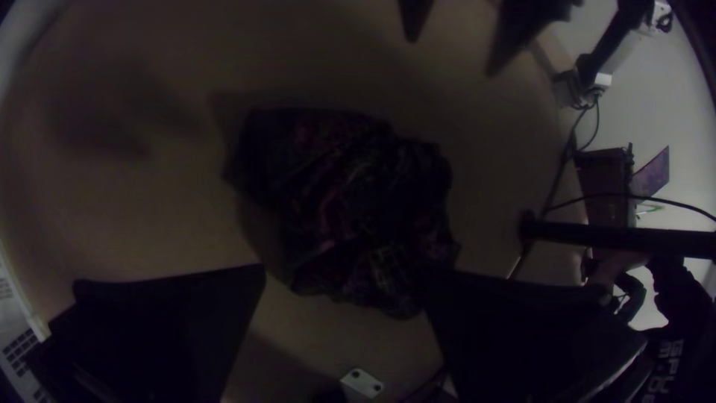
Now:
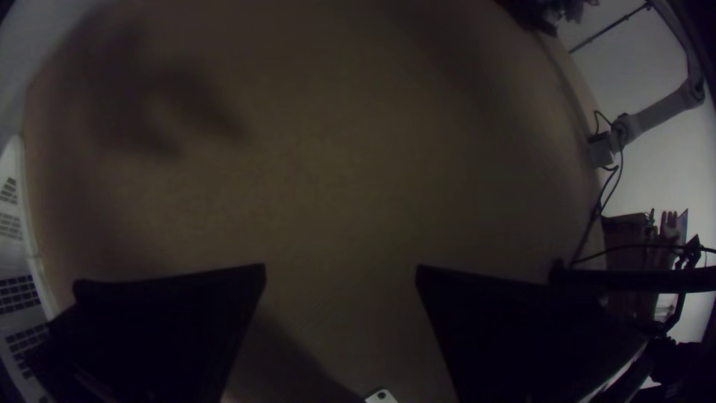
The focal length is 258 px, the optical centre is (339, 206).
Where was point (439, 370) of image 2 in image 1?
[409, 342]
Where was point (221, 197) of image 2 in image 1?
[160, 222]
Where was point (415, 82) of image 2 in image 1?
[337, 51]
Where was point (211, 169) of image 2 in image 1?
[146, 197]
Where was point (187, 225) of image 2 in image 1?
[140, 255]
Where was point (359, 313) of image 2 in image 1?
[313, 304]
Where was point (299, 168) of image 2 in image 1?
[224, 176]
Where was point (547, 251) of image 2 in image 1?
[513, 205]
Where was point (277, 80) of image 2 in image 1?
[188, 89]
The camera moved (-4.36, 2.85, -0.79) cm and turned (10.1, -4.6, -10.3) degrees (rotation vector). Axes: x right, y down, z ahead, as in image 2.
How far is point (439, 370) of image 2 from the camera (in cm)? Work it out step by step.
Match in image 1: (409, 342)
Lens distortion: too large to triangulate
Estimated depth ≈ 22.3 cm
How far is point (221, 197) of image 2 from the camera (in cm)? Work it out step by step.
Match in image 1: (160, 222)
Lens distortion: too large to triangulate
Estimated depth ≈ 20.3 cm
